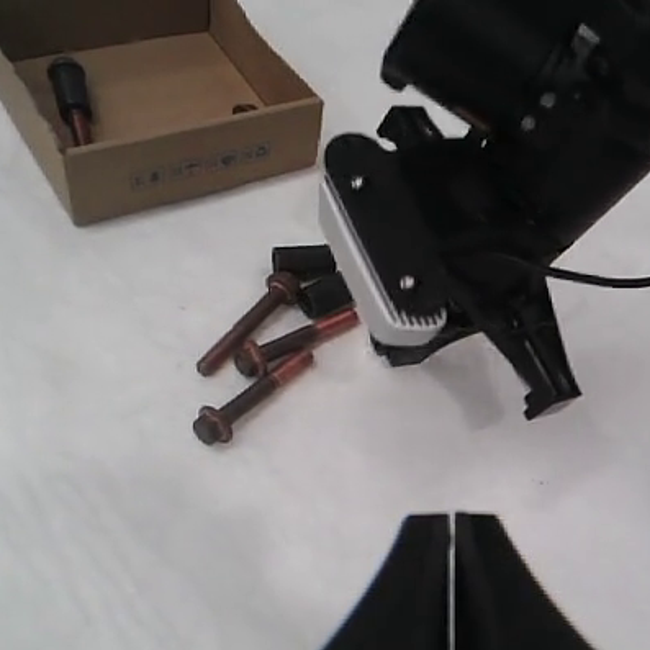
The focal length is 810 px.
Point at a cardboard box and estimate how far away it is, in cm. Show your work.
Pixel: (182, 161)
Edge pixels: (7, 112), (321, 112)
Size in pixels = 321 - 7 = 314 px
Actual size ≈ 16.8 cm
Depth = focal length · actual size / size in pixels = 810 · 16.8 / 314 = 43.3 cm
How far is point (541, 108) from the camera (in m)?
0.262
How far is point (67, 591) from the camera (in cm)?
32.5
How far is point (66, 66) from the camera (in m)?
0.464
